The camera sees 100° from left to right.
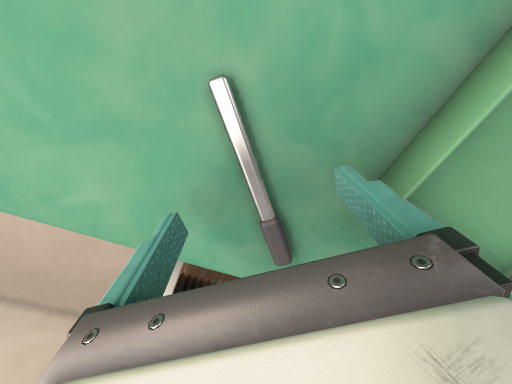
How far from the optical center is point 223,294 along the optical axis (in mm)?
62

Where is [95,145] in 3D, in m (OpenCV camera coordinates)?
(-0.118, -0.034, 0.159)

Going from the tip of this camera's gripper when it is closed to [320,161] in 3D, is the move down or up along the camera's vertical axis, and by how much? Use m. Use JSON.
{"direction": "up", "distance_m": 0.031}

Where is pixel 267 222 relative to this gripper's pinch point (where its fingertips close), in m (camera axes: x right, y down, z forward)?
(0.009, 0.018, 0.030)

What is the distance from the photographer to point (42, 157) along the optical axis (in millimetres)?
162

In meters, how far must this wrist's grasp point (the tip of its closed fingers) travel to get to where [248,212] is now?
0.038

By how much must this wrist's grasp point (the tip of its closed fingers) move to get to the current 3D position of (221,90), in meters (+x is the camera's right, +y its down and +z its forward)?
(-0.022, -0.072, -0.014)

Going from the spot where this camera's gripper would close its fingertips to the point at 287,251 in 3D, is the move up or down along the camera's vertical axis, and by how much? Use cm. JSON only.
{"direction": "down", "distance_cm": 4.6}

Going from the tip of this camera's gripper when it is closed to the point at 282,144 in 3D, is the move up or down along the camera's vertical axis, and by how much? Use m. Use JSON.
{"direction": "up", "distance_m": 0.043}

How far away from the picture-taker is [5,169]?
0.165 m

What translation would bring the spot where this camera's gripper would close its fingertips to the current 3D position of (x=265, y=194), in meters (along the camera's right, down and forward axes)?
(0.007, -0.005, 0.020)

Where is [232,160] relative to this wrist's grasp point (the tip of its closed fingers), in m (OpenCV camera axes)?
(-0.019, -0.032, 0.015)

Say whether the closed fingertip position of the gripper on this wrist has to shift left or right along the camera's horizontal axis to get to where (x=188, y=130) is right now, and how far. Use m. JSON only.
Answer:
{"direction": "left", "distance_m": 0.049}

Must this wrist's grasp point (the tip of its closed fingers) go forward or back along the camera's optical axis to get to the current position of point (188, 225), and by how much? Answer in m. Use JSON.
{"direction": "forward", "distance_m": 0.040}

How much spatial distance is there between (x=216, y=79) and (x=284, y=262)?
159 millimetres

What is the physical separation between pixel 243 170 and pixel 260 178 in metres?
0.015

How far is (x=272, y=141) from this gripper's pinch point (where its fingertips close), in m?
0.048

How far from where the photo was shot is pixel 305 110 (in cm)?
15.3

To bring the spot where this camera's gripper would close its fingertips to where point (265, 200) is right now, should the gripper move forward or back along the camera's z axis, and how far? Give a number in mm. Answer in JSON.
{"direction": "forward", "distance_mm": 22}
